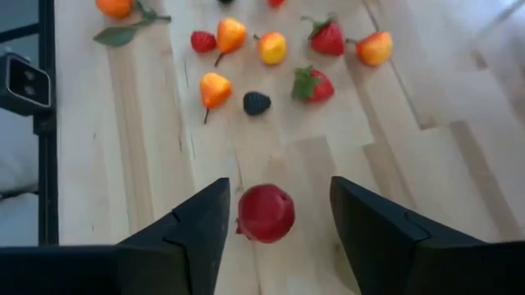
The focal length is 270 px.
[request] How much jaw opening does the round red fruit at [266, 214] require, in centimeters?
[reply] I'd say 4.4 centimeters.
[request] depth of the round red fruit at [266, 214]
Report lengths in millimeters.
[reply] About 203 millimeters from the camera.
